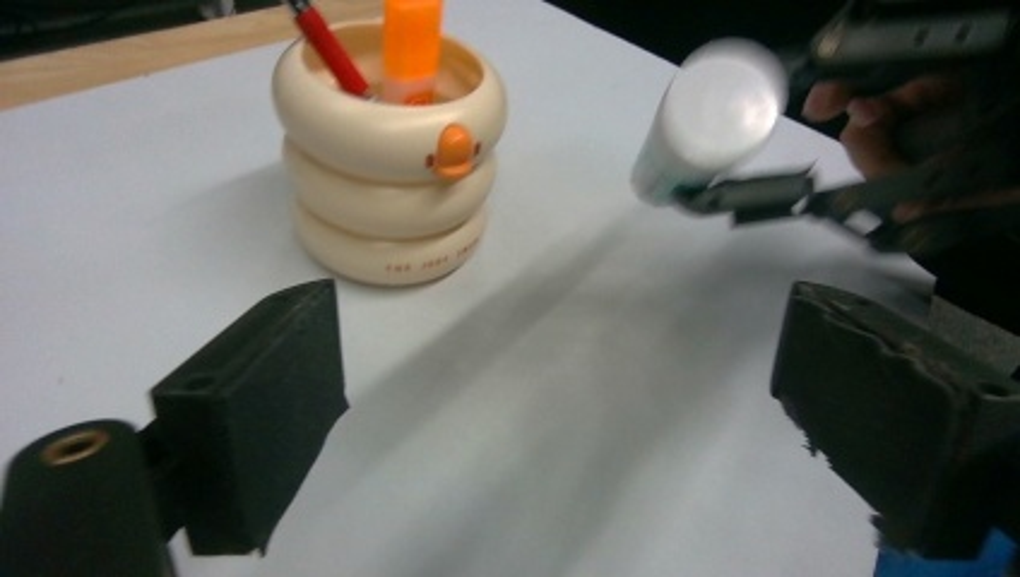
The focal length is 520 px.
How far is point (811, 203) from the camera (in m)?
0.161
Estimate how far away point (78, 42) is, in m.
1.456
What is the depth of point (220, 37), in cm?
44.7
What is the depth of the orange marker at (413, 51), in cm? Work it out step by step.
Real size ≈ 2.6 cm
Endpoints: (383, 51), (439, 51)
Apparent size = 439 - 383 = 56 px
Distance from the camera = focal length × real size / apparent size = 520 × 2.6 / 56 = 24.1 cm
